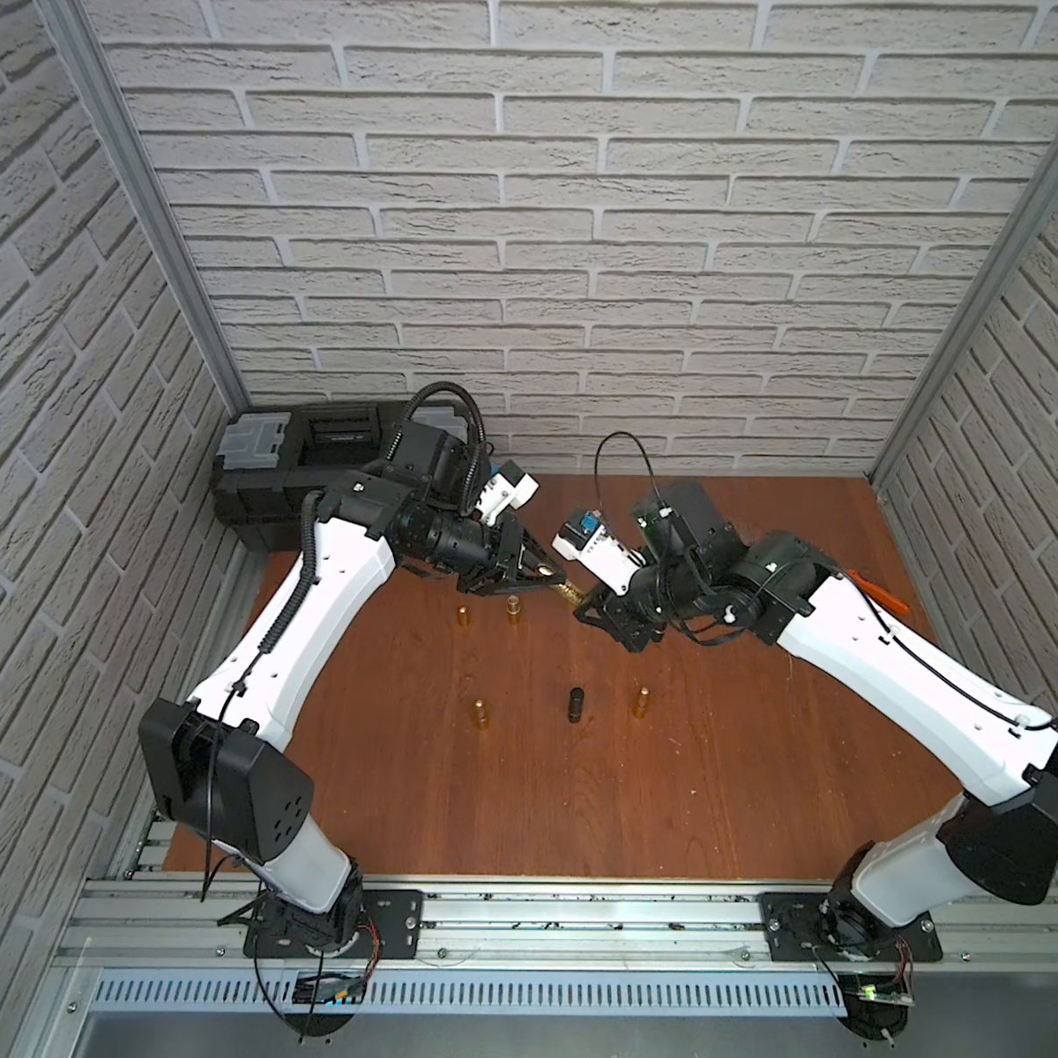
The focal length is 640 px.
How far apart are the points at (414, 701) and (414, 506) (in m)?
0.48
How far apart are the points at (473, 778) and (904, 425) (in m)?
0.96
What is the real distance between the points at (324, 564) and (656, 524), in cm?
27.9
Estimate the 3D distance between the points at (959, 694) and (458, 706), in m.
0.66
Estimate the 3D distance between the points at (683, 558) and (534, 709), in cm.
45.7
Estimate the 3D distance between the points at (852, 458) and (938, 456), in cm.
16.8
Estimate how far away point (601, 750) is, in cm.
89.7
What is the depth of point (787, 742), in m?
0.91
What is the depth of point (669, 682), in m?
0.96
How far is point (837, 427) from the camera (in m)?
1.19
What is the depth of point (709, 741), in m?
0.91
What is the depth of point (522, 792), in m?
0.86
